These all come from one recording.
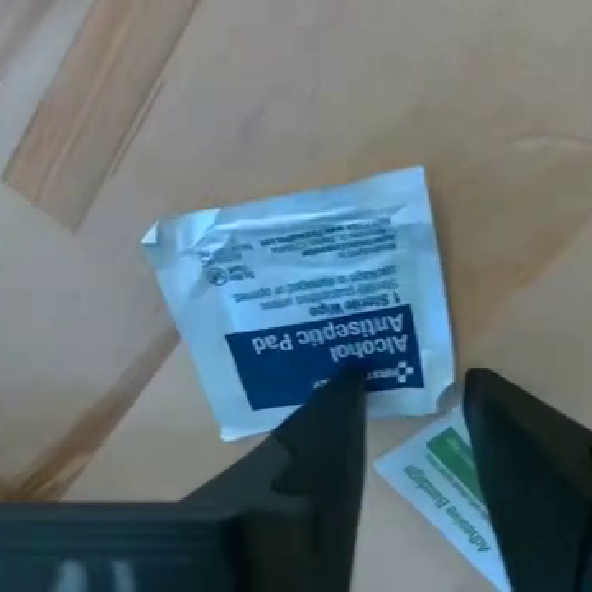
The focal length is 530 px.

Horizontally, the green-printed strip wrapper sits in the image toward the right.
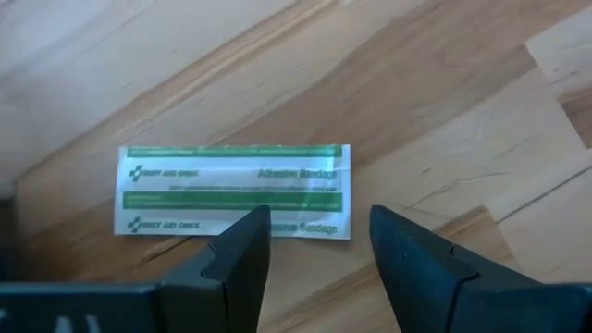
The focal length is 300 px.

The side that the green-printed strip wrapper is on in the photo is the left.
